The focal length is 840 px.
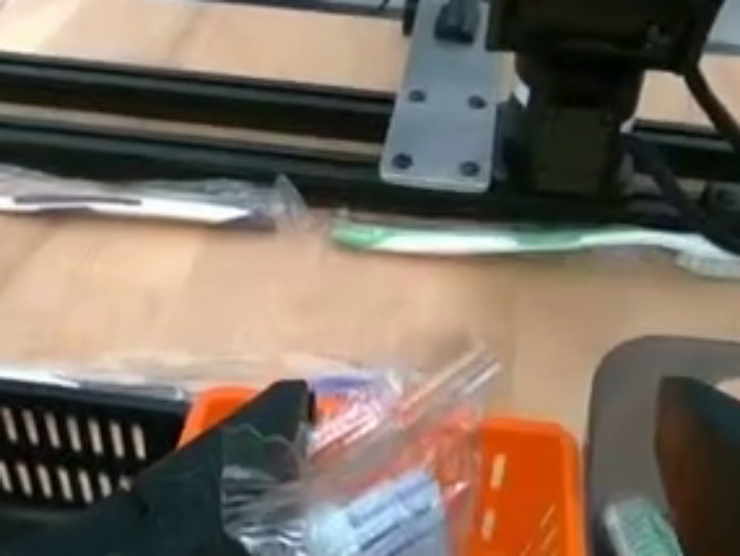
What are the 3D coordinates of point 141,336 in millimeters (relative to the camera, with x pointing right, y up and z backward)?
(-91, -23, -341)

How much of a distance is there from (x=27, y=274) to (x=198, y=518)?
12.75 inches

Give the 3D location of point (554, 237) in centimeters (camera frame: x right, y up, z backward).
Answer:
(8.2, 1.8, -37.0)

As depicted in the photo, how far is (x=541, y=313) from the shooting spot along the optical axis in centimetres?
35.1

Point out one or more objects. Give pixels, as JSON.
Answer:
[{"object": "wrapped toothbrush", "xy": [351, 526]}]

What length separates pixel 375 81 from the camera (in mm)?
470

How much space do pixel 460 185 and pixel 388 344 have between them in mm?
83

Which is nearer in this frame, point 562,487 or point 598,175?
point 562,487

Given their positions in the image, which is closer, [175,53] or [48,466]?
[48,466]

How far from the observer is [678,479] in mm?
97

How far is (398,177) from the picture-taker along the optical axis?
376 mm

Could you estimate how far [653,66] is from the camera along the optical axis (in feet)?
1.066

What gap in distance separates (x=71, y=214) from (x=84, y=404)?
161 mm

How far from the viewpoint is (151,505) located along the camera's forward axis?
7.2cm

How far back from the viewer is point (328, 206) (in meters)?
0.393

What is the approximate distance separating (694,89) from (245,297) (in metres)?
0.213

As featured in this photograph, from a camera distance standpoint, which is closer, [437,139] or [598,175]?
[598,175]

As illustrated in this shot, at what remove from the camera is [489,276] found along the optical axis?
36.6cm
